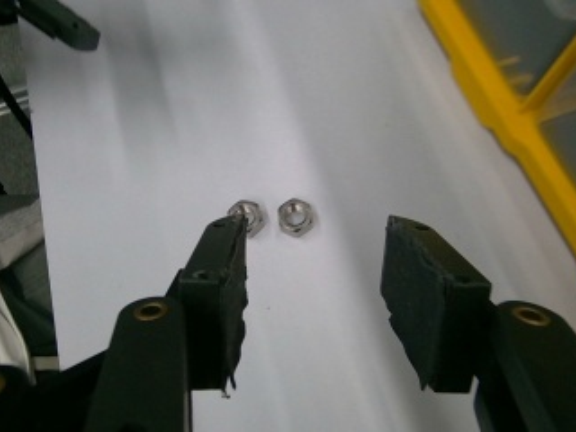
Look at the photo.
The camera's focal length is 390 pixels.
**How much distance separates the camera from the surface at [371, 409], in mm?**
214mm

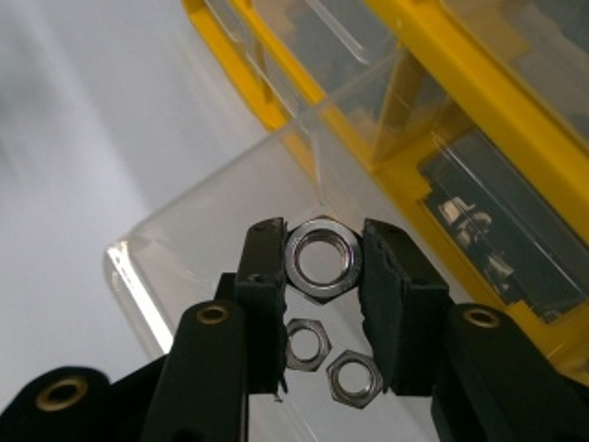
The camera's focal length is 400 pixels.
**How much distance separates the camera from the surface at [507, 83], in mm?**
104mm

